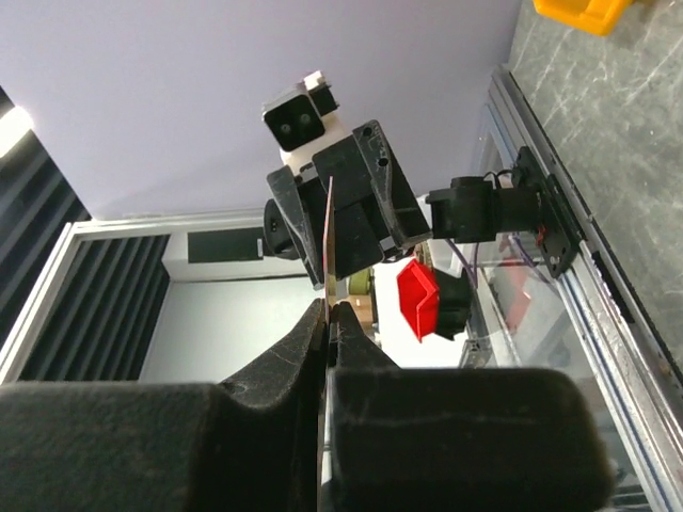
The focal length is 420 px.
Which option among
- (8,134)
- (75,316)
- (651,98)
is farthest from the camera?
(75,316)

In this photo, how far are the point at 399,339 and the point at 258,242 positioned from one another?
1637 millimetres

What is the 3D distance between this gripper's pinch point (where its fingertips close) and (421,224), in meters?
0.164

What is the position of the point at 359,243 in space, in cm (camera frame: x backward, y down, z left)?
(-32.5, -0.7, -0.7)

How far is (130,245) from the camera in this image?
3.472 m

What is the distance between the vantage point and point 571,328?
544 mm

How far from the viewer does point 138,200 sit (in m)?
0.926

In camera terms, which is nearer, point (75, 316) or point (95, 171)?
point (95, 171)

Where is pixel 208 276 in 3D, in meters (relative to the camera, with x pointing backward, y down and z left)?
(-3.825, 0.218, 1.286)

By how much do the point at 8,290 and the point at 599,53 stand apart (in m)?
3.100

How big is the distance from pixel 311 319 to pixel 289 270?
12.256ft

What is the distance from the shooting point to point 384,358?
0.292 feet

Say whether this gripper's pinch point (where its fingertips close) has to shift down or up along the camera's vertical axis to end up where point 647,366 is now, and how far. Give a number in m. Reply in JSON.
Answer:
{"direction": "down", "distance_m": 0.090}

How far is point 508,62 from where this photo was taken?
2.194ft

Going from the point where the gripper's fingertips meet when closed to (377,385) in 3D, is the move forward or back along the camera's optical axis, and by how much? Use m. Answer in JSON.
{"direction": "back", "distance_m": 0.117}

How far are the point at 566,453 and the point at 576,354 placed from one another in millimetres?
583

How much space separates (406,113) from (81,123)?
0.608 metres

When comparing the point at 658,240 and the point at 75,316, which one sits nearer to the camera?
the point at 658,240

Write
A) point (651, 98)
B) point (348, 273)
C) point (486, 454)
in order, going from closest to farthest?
point (486, 454), point (348, 273), point (651, 98)

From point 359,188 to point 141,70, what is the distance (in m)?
0.582

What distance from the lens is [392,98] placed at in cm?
76.4

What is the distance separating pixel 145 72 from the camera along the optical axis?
2.320ft

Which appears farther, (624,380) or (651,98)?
(624,380)

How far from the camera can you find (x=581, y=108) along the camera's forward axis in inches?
18.53

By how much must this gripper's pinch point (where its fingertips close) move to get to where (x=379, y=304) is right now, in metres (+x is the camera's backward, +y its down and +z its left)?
(-3.102, 0.382, -0.233)

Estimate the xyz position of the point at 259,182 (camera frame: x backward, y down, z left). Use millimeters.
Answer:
(-905, -151, 193)

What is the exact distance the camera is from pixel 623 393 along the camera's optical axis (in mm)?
424
